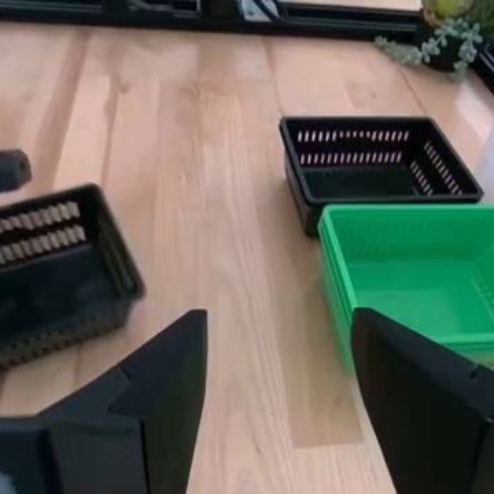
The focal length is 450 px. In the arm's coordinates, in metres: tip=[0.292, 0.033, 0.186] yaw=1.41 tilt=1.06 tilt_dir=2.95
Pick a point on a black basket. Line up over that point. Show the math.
Black basket: at (39, 290)
Spot straight below the gripper: below the image
Error right in the image: about -0.151 m
Error up in the image: about 0.137 m
Image right, in the arm's axes = (cos(yaw), sin(yaw)) = (cos(1.41), sin(1.41)) = (0.160, 0.987)
Image up, in the arm's axes = (-sin(yaw), cos(yaw)) = (-0.987, 0.160)
Move = error right * image right + error up * image up = -0.151 * (0.160, 0.987) + 0.137 * (-0.987, 0.160) = (-0.159, -0.127) m
New position = tip + move = (0.292, 0.033) + (-0.159, -0.127) = (0.133, -0.094) m
Distance to move = sqrt((-0.159)^2 + (-0.127)^2) = 0.203 m
Lined up to begin with (within 0.02 m)? 0.203 >= 0.02, so no
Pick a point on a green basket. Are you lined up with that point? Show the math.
Green basket: at (439, 265)
Spot straight below the gripper: below the image
Error right in the image: about 0.171 m
Error up in the image: about 0.176 m
Image right, in the arm's axes = (cos(yaw), sin(yaw)) = (cos(1.41), sin(1.41)) = (0.160, 0.987)
Image up, in the arm's axes = (-sin(yaw), cos(yaw)) = (-0.987, 0.160)
Move = error right * image right + error up * image up = 0.171 * (0.160, 0.987) + 0.176 * (-0.987, 0.160) = (-0.146, 0.197) m
New position = tip + move = (0.292, 0.033) + (-0.146, 0.197) = (0.146, 0.230) m
Distance to move = sqrt((-0.146)^2 + 0.197^2) = 0.245 m
Lined up (within 0.02 m)? 0.245 >= 0.02, so no
